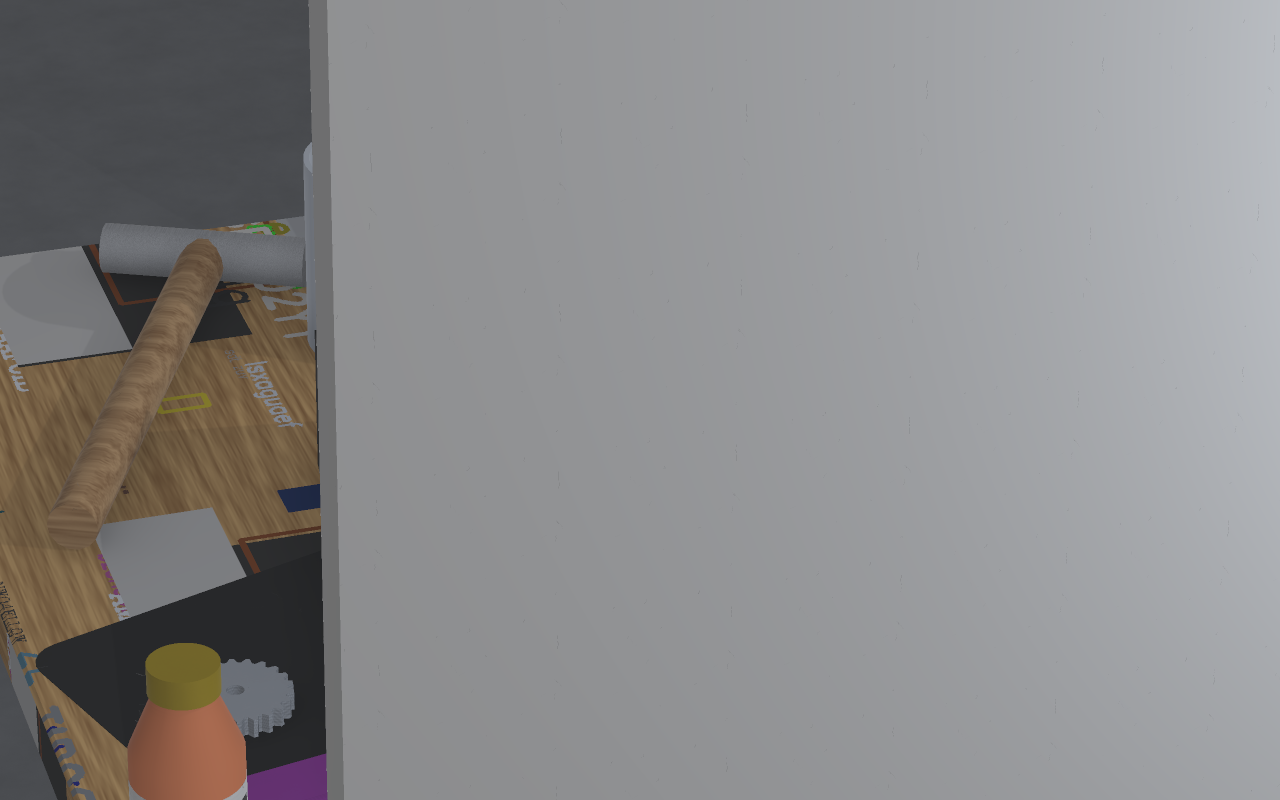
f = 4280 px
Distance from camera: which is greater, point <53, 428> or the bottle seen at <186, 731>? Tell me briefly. It would be point <53, 428>.
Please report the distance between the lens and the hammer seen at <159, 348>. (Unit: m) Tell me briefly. Roughly 2.17 metres from the viewpoint.
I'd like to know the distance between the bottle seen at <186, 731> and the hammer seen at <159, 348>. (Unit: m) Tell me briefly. Roughly 0.49 metres.
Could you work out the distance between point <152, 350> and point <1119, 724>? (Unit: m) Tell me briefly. It comes to 0.90 metres.
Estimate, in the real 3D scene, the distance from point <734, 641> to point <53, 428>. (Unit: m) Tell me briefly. Around 0.90 metres.
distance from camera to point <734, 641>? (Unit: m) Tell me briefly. It's 1.31 metres away.
